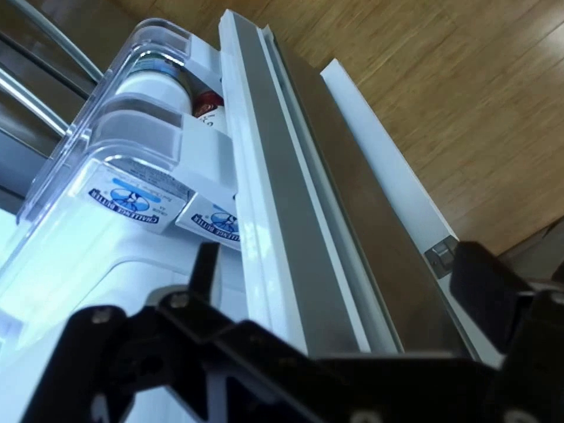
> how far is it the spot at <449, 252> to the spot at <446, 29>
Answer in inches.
39.3in
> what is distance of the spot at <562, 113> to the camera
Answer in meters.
1.796m
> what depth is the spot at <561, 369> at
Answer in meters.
0.088m
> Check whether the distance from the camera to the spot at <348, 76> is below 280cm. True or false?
true
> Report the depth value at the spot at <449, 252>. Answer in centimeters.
83.0cm
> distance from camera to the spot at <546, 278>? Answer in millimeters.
2517mm
